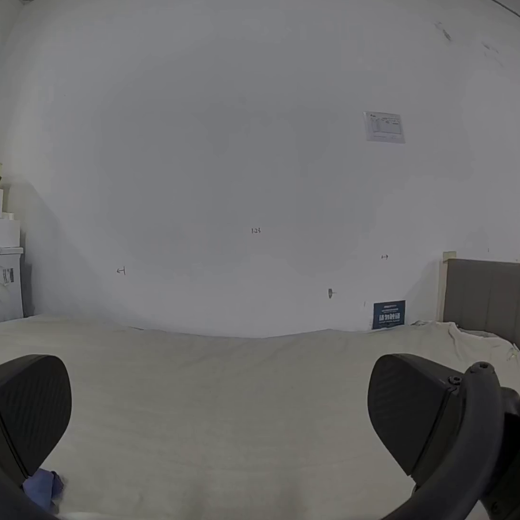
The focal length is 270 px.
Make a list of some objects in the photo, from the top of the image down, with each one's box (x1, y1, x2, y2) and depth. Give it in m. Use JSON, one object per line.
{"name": "white paper notice", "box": [365, 112, 405, 143], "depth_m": 1.136}
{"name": "dark blue sign", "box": [372, 300, 406, 330], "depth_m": 1.077}

